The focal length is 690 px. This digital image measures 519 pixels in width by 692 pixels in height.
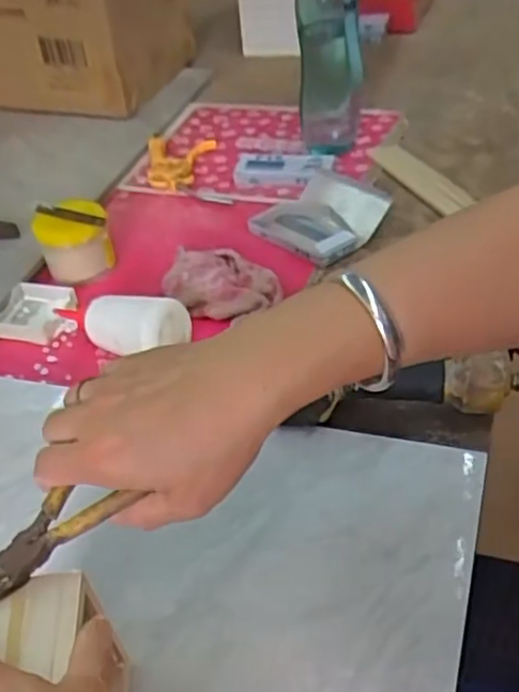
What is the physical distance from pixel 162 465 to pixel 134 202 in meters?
0.686

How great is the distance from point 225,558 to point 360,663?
0.123 m

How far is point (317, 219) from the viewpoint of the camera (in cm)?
84.8

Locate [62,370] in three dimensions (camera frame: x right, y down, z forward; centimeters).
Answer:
(-19.5, 2.8, 69.3)

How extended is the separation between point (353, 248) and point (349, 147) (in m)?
0.268

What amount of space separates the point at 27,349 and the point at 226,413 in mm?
466

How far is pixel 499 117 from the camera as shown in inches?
40.50

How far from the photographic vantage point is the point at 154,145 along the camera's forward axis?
1032mm

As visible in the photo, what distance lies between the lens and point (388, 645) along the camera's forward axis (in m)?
0.407

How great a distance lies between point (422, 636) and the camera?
40.8 centimetres

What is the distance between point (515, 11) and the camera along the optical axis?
1.357 metres

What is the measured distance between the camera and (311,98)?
3.668 ft

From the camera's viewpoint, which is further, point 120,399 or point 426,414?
point 426,414

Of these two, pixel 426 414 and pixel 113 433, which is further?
pixel 426 414

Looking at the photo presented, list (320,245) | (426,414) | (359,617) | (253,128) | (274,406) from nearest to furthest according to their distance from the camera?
(274,406) → (359,617) → (426,414) → (320,245) → (253,128)

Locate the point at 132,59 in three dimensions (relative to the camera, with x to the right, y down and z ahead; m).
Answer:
(-0.188, -0.409, 1.123)

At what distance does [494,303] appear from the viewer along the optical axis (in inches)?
12.85

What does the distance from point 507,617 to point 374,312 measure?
66.2cm

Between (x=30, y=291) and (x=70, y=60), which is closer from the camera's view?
(x=30, y=291)

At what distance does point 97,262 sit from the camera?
2.694 feet

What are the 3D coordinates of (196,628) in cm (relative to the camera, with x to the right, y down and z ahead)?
(-4.2, 18.6, 42.9)

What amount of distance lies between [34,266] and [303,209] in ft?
1.047

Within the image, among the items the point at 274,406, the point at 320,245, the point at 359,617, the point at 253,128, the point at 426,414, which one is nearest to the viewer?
the point at 274,406
